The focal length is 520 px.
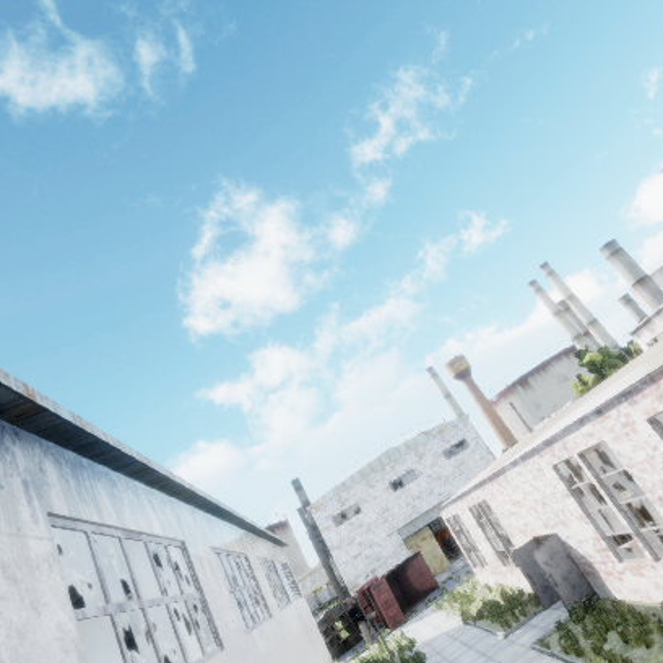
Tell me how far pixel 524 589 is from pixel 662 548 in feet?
37.9

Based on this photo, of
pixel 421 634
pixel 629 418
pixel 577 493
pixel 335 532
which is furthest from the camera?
pixel 335 532

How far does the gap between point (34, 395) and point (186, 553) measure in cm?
631

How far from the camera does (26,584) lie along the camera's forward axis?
489 cm

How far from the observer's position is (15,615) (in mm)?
4538

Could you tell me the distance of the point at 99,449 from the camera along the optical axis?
7601 millimetres

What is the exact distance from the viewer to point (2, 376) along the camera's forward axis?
5227 millimetres

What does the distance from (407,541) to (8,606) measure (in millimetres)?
50212

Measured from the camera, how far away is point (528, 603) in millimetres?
22327

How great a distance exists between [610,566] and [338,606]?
1245 inches

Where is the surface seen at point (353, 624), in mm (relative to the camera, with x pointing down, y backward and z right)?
(22736, -42200, 1946)

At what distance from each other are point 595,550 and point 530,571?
4.54 meters

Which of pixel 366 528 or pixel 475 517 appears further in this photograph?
pixel 366 528

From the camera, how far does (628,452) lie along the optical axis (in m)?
12.3

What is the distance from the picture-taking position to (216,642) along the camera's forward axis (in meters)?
10.1

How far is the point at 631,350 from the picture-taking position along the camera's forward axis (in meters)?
74.2

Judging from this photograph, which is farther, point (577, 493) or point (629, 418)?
point (577, 493)

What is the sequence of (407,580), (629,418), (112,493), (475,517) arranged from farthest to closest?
(407,580) → (475,517) → (629,418) → (112,493)

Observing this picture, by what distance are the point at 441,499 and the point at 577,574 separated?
35.1 meters

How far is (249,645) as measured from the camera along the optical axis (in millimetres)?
12308

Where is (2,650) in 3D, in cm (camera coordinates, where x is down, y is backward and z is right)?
(236, -420, -242)

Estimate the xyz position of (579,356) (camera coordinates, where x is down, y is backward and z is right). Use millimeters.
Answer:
(1885, -39583, 19443)

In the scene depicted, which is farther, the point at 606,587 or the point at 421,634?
the point at 421,634
